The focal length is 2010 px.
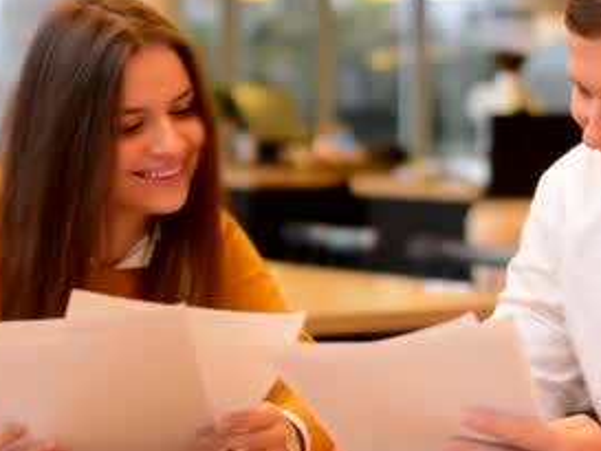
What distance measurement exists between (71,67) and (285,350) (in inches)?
30.1

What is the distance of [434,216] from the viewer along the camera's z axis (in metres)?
10.3

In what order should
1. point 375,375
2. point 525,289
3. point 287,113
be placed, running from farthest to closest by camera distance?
point 287,113
point 525,289
point 375,375

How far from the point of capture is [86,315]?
1.95 m

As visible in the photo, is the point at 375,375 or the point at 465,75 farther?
the point at 465,75

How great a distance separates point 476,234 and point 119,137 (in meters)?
4.61

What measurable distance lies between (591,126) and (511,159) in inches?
232

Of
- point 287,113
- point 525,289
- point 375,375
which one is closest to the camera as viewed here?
point 375,375

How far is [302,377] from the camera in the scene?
187cm

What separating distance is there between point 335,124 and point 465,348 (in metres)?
11.8

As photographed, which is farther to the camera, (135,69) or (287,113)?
(287,113)

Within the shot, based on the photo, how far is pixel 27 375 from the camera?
1.97 m

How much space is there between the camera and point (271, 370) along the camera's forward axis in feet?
6.82

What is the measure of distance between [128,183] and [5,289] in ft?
0.65

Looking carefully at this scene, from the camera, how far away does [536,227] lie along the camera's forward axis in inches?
91.6

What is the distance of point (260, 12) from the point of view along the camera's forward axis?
523 inches

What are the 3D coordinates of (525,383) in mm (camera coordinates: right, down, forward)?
(192, 136, 1718)

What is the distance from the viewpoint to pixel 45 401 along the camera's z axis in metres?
2.00

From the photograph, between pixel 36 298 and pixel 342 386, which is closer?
pixel 342 386

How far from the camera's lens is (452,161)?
1357cm

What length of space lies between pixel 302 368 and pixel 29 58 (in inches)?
33.8

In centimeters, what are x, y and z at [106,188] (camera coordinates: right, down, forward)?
(-24, -5, 249)

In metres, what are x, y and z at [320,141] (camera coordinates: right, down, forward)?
(0.11, -0.48, 11.61)
